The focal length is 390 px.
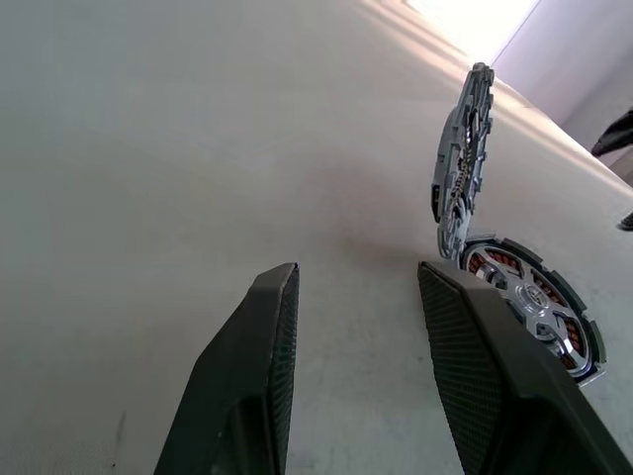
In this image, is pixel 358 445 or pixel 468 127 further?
pixel 468 127

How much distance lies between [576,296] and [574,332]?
0.029 m

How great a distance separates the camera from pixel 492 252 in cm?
24.0

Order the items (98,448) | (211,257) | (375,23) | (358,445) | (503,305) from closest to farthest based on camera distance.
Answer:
1. (503,305)
2. (98,448)
3. (358,445)
4. (211,257)
5. (375,23)

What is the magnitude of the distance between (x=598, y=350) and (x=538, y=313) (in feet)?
0.137

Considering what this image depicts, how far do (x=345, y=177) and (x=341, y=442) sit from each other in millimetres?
165

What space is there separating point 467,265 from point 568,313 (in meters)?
0.067

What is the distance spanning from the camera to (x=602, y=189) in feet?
1.576

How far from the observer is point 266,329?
70 millimetres

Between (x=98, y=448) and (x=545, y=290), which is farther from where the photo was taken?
(x=545, y=290)

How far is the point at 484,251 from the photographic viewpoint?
236 millimetres

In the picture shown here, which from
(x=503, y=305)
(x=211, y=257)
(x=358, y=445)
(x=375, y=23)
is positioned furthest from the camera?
(x=375, y=23)

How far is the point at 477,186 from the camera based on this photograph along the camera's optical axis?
22.9 centimetres

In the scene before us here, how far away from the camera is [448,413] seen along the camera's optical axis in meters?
0.083

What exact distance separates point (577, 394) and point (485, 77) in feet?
0.497

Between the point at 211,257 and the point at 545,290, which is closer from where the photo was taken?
the point at 211,257

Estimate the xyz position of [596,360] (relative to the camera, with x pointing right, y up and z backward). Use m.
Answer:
(0.154, -0.067, -0.212)

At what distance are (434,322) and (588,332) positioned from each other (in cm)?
18.4

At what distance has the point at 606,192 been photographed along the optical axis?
0.480 meters

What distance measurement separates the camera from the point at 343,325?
181 millimetres

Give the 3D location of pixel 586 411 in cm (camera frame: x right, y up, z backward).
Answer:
(4.3, -2.7, -6.1)

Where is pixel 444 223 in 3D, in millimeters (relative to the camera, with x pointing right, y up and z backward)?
(58, 7, -175)

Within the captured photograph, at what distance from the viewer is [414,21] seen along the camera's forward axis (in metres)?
0.611
